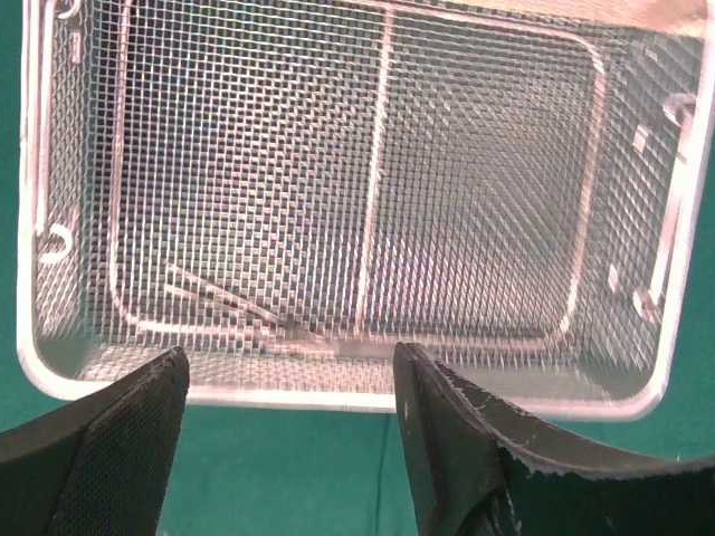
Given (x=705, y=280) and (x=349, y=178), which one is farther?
(x=705, y=280)

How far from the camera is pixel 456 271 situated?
12.77 inches

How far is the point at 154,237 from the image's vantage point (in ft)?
0.926

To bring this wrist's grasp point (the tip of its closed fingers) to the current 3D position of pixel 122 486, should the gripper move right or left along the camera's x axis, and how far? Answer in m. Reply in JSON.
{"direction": "left", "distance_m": 0.026}

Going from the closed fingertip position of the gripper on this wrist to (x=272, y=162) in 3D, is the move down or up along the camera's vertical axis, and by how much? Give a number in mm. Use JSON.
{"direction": "up", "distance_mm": 90}

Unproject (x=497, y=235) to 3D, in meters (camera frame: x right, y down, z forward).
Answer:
(0.093, -0.022, 0.328)

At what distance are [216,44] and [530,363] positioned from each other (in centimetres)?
29.1

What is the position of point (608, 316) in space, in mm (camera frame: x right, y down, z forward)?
(164, 32, 325)

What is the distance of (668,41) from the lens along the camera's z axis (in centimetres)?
30.3

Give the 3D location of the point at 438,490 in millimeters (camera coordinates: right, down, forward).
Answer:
(17, 46, 100)

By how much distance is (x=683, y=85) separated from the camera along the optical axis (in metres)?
0.292

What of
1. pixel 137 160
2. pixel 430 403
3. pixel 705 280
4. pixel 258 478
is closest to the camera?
pixel 430 403

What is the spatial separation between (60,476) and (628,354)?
323 mm

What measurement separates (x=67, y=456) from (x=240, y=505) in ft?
0.911

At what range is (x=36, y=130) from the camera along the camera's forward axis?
203 mm

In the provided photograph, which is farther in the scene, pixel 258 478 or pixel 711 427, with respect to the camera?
pixel 711 427

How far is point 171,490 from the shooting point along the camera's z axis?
0.300m

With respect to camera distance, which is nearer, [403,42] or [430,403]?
[430,403]

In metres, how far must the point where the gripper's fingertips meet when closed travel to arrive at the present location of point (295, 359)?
0.158

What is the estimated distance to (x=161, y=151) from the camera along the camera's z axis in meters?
0.279

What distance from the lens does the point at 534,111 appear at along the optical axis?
0.326 m

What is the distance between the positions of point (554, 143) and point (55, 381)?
32.7 centimetres

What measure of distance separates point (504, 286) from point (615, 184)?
10.1 centimetres

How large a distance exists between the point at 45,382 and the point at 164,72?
184mm

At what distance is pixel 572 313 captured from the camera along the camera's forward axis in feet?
1.133

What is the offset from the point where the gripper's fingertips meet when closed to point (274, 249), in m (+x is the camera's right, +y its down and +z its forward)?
(-0.034, -0.037, 0.151)

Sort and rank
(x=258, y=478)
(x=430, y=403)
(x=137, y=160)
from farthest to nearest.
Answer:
(x=258, y=478)
(x=137, y=160)
(x=430, y=403)
